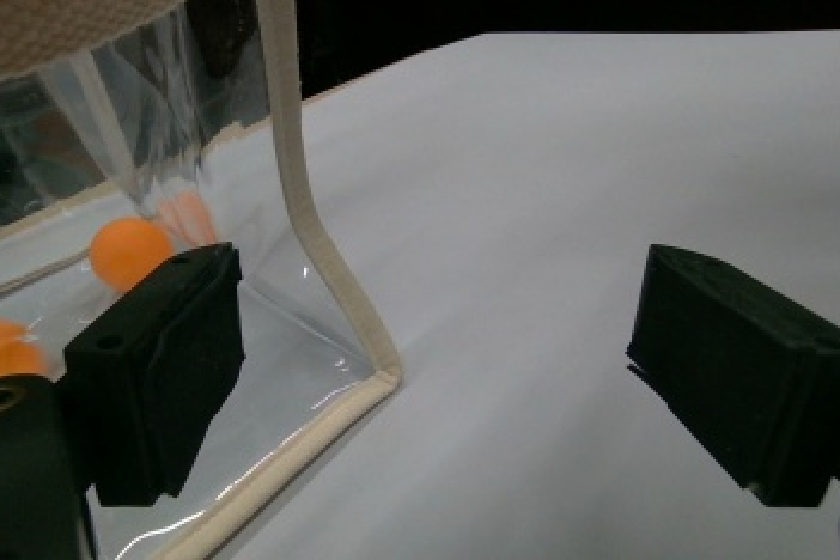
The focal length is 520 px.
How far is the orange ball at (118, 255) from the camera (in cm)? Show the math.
Physical size ≈ 3.8 cm
Edge pixels: (96, 274), (155, 225)
Apparent size = √((155 − 96)² + (274 − 225)²) = 77 px
Distance from the camera = focal length × physical size / apparent size = 520 × 3.8 / 77 = 25.7 cm
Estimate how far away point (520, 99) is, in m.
0.441
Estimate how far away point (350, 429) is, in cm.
18.1
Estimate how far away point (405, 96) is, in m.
0.495
